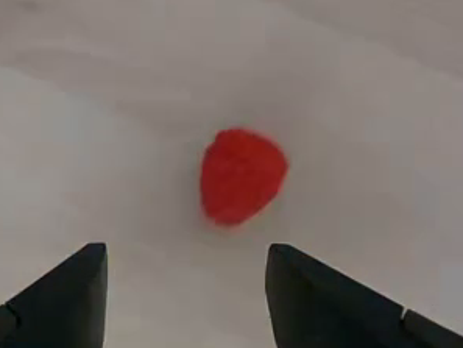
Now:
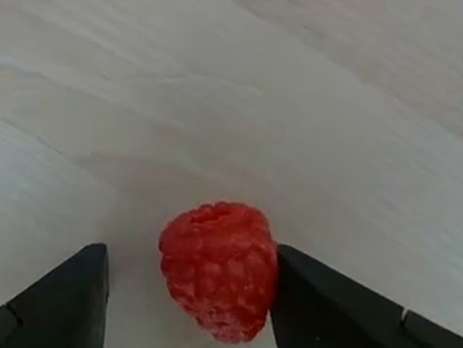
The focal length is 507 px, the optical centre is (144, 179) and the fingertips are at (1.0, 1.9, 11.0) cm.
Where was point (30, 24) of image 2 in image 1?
[75, 19]
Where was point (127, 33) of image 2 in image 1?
[148, 17]
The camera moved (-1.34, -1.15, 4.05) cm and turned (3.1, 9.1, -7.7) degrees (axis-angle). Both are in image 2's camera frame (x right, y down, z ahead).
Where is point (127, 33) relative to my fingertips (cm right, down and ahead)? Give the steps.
Match in image 1: (148, 17)
Lens distortion: small
Corrected for the turn = (148, 17) rotated by (-3.1, -9.1, 7.7) degrees = (88, 42)
Disparity in x = 88 − 127 = -39 px
Pixels from centre = 88 − 144 = -56 px
Depth = (focal length × move right − pixels from centre × move ahead) / disparity = (507 × (-1.34) − (-56) × 4.05) / (-39) = (-679.38 − (-226.8)) / (-39) = -452.58 / (-39) = 11.6 cm
Right of the camera = (x − centre x) × depth / focal length = (127 − 144) × 11.6 / 507 = -0.4 cm
Down from the camera = (y − centre y) × depth / focal length = (33 − 179) × 11.6 / 507 = -3.3 cm
From the fingertips = (right, down, depth) − fingertips = (-0.4, -3.3, 11.6) − (1.0, 1.9, 11.0) = (-1.4, -5.2, 0.6) cm
Would the fingertips close on that exact spot? no
